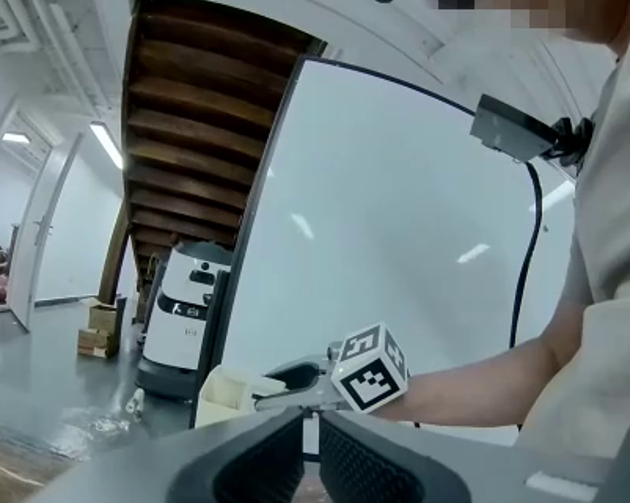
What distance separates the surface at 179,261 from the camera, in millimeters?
It's roughly 1414 millimeters from the lens.
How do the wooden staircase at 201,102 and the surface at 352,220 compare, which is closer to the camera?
Pretty sure it's the surface at 352,220.
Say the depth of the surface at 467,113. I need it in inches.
Estimated at 22 inches.
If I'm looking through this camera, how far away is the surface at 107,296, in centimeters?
That's 193 centimeters.
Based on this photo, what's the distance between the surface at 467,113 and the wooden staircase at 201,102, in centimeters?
Somewhere around 172 centimeters.
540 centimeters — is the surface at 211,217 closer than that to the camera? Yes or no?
Yes.
